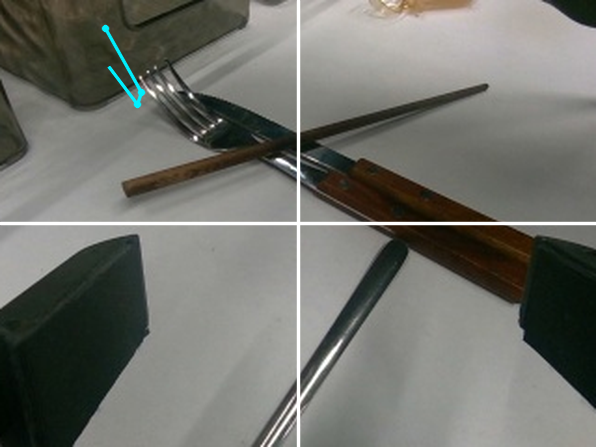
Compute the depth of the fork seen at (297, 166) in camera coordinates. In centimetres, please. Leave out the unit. 19
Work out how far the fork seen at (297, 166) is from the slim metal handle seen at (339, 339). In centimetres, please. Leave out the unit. 9
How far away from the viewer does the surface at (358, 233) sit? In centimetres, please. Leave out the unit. 18
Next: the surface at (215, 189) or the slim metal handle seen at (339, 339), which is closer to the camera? slim metal handle seen at (339, 339)
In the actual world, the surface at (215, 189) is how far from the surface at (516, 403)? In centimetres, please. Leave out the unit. 14
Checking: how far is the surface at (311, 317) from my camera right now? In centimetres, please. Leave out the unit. 15
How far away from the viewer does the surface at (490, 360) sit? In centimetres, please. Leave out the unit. 15
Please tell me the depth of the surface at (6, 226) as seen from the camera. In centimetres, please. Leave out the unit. 15
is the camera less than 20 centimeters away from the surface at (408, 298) yes
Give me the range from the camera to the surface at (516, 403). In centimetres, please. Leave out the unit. 14
